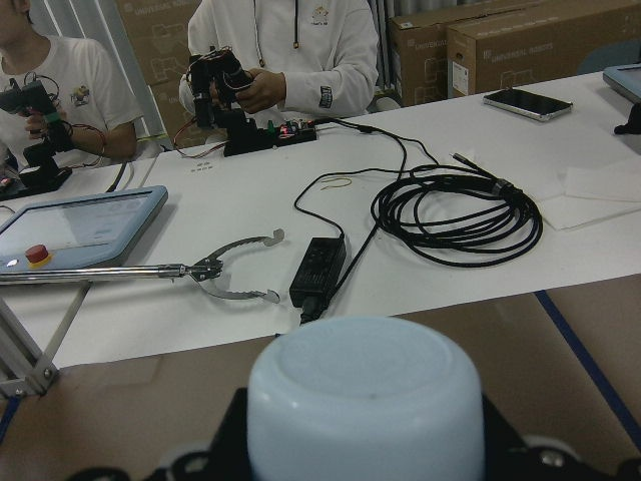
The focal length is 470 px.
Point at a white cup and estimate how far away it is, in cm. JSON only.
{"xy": [359, 398], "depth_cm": 11.4}
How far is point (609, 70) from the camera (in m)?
0.914
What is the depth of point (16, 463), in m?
0.367
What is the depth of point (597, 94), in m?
0.914
